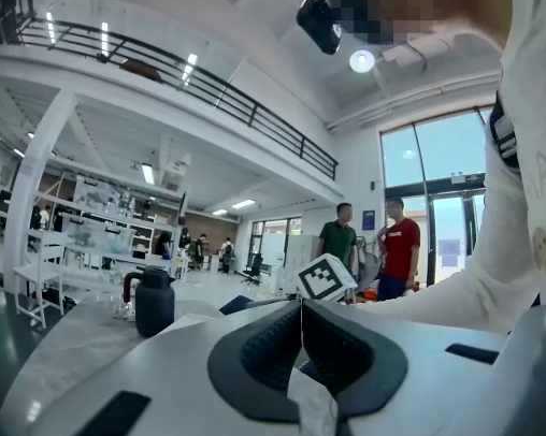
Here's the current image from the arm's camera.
Find the distance between pixel (195,194) and the camera. In centimeters, please. Round it. Don't use digits.
Five hundred forty-five centimetres.
Please tell me whether pixel (213,120) or pixel (407,102) is farther from the camera.
Pixel (407,102).
From where this photo was taken, how far away is pixel (221,92)? In centimeters, please. Round it. Don't use digits.
Two hundred forty-two centimetres.
How much is the distance from pixel (362,166) to pixel (221,92)? In centimeters, please. Round it. Don't use digits.
Three hundred sixty-two centimetres.
Pixel (362,166) is how far from the camera? In centimeters, please. Round it. Don't use digits.
Three hundred seventy-six centimetres.
Would you say pixel (215,166) sits under 700 centimetres away from the camera? Yes or no?
Yes.
